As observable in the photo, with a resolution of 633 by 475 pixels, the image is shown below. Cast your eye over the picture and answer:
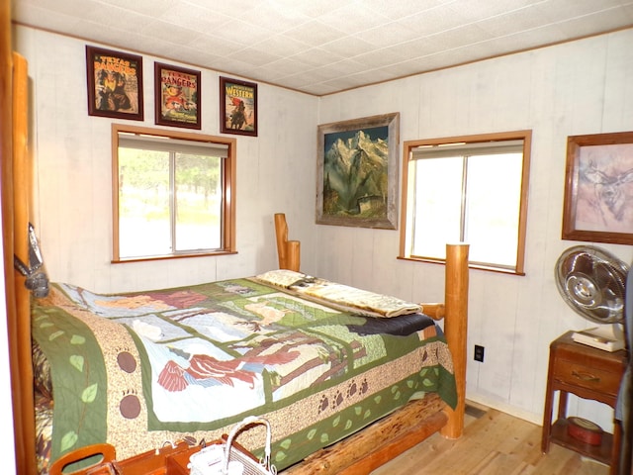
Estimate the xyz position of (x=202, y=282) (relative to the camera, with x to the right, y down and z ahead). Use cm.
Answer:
(-102, 40, 384)

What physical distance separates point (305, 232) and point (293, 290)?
1468 mm

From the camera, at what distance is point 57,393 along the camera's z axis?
138 cm

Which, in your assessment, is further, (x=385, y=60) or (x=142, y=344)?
(x=385, y=60)

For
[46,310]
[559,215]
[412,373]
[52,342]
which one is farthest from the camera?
[559,215]

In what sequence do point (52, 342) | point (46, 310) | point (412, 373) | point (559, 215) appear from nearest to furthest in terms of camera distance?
1. point (52, 342)
2. point (46, 310)
3. point (412, 373)
4. point (559, 215)

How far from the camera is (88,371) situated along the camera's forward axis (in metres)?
1.44

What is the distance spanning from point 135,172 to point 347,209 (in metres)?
1.97

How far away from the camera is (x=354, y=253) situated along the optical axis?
14.1 ft

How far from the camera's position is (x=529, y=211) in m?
3.05

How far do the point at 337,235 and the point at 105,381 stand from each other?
318cm

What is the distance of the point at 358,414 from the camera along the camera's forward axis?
2.13 metres

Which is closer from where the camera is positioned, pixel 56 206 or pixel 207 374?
pixel 207 374

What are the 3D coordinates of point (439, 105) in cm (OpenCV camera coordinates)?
(101, -109, 353)

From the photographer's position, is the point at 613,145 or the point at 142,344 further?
the point at 613,145

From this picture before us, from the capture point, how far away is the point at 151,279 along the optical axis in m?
3.51

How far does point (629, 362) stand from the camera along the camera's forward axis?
581 millimetres

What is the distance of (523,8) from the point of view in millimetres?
2398

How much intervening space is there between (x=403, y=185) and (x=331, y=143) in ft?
3.23

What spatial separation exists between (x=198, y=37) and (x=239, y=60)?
0.53 meters

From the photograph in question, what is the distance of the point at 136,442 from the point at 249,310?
124cm

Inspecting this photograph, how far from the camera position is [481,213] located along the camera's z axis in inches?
136

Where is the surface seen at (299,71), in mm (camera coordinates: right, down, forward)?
(-149, -1425, 3689)
